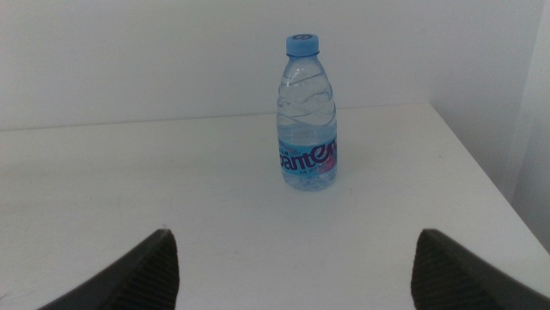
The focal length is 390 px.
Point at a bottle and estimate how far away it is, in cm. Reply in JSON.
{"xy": [306, 108], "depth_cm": 39.0}
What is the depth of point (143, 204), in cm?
44.4
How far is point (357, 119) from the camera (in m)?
0.598
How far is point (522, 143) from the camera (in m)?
0.641
